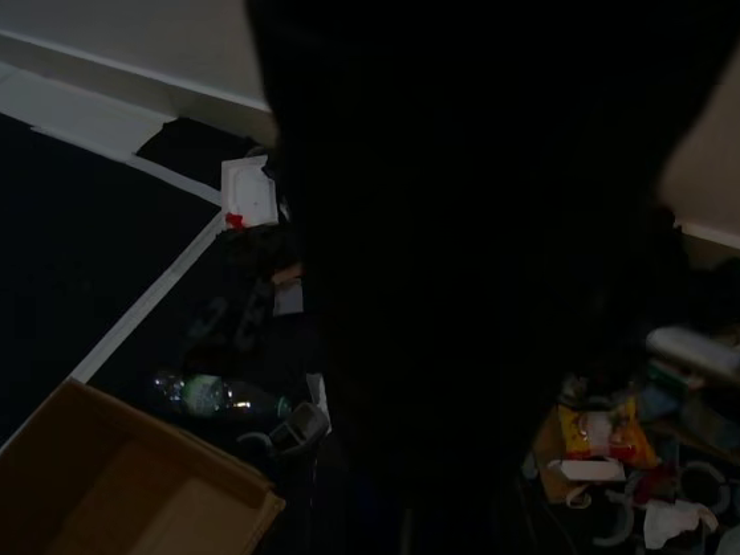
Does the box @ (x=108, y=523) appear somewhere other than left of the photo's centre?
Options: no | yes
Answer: no
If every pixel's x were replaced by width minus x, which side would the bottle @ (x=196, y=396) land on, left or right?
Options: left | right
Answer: right
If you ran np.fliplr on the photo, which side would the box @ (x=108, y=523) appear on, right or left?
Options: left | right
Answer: right
